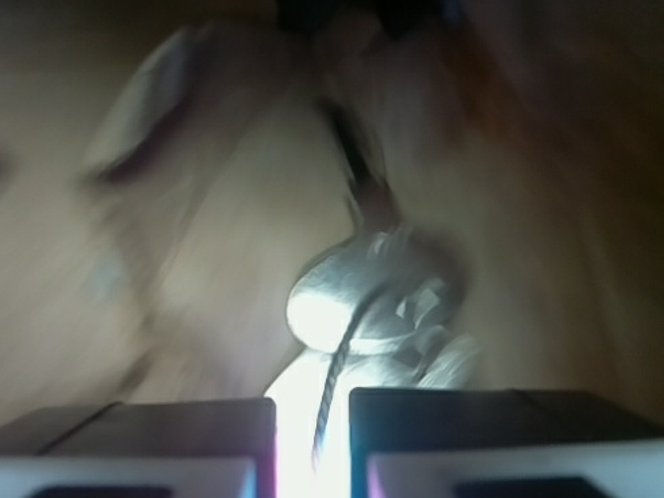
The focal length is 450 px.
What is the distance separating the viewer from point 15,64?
78mm

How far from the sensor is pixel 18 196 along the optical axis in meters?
0.074

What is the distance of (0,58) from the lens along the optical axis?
0.251ft

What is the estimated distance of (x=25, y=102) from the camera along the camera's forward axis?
0.078 metres
